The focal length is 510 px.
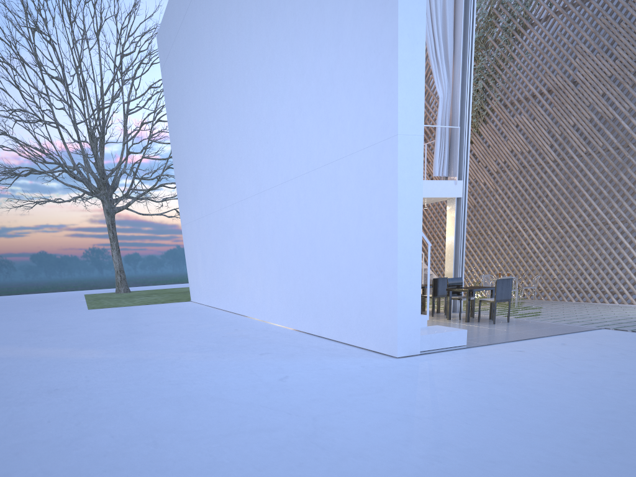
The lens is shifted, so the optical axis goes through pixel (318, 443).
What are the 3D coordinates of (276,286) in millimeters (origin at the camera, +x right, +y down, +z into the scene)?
(-460, -1727, 5609)

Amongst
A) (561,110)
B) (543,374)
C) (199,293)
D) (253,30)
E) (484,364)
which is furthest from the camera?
(199,293)

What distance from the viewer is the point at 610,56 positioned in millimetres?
5612

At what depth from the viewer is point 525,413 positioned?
2.29 m

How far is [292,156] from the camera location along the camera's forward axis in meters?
4.61

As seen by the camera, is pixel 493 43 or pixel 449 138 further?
pixel 493 43

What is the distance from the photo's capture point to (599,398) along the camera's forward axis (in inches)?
96.6

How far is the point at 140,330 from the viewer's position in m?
6.00

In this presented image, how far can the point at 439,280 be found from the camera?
5.63 m

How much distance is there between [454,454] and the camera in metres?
1.87

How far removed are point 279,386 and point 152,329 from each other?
3631mm

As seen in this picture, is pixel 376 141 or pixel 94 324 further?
pixel 94 324

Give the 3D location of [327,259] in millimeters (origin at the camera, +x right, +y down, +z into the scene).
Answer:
(82, -1563, 4339)

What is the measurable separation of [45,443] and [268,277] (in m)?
4.05

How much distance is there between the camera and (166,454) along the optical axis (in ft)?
6.64

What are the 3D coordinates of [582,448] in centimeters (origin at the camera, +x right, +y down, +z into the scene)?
(97, 2, 186)

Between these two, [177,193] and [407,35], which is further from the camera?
[177,193]

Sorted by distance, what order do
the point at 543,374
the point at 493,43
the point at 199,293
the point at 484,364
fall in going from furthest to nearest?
the point at 199,293, the point at 493,43, the point at 484,364, the point at 543,374

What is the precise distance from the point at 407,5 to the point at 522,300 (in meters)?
4.66

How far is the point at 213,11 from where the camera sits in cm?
583

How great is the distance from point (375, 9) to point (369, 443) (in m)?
2.87

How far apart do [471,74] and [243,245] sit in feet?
9.99

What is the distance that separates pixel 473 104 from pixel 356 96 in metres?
4.69
